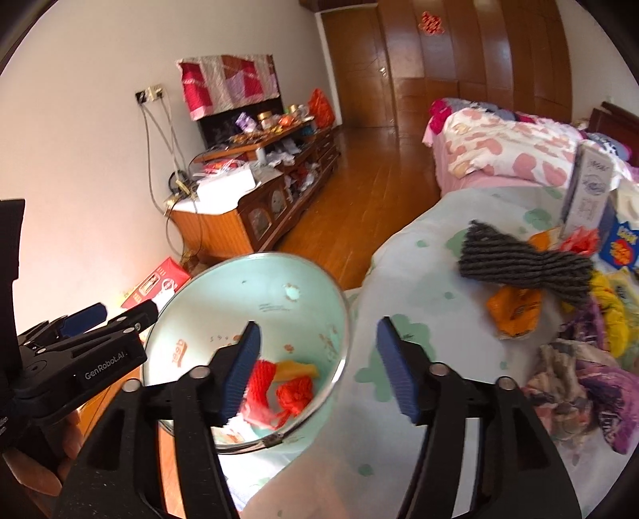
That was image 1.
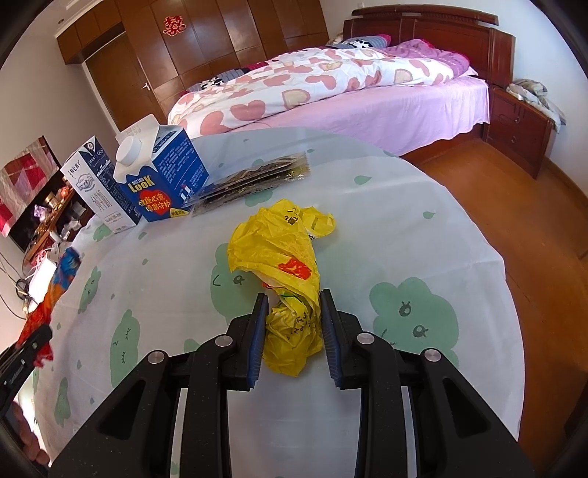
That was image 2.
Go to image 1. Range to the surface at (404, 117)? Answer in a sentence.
From where the picture was taken, the surface at (404, 117) is about 2.748 m away.
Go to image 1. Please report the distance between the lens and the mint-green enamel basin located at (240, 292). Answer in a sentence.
The mint-green enamel basin located at (240, 292) is at a depth of 0.315 m.
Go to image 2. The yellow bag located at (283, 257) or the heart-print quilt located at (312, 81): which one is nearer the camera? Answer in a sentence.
Between the yellow bag located at (283, 257) and the heart-print quilt located at (312, 81), the one closer to the camera is the yellow bag.
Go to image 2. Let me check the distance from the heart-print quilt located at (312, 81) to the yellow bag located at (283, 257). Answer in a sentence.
The Euclidean distance from the heart-print quilt located at (312, 81) to the yellow bag located at (283, 257) measures 0.884 m.
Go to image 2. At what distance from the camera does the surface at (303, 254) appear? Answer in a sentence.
The camera is separated from the surface at (303, 254) by 0.124 m.
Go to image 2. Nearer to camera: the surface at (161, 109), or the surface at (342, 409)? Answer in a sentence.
Of the surface at (161, 109) and the surface at (342, 409), the lower depth value goes to the surface at (342, 409).
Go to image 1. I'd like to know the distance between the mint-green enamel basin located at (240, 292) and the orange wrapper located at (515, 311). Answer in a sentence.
The Euclidean distance from the mint-green enamel basin located at (240, 292) to the orange wrapper located at (515, 311) measures 0.309 m.
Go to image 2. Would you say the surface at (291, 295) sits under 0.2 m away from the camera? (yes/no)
Yes.
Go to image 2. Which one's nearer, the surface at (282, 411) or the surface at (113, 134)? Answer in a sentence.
Depth-wise, of the surface at (282, 411) and the surface at (113, 134), the nearer is the surface at (282, 411).
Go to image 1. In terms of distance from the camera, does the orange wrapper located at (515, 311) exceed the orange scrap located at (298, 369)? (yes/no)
No.
